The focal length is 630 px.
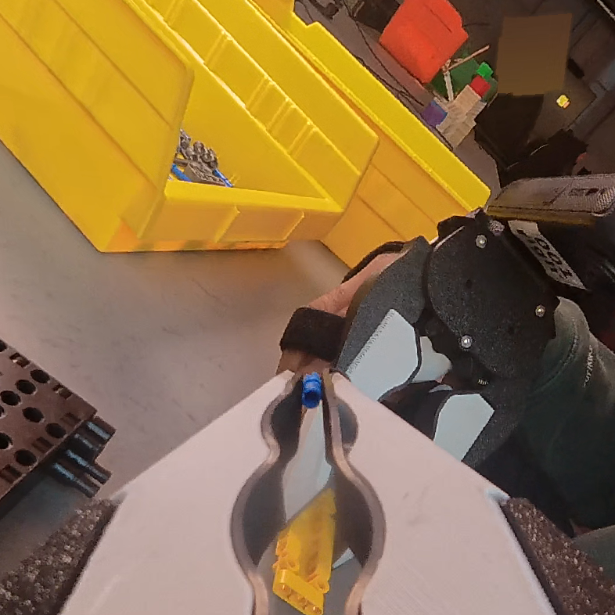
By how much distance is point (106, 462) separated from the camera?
0.742ft

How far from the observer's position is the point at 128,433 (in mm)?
245

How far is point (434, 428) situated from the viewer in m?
0.272

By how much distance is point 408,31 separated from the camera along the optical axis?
3088mm
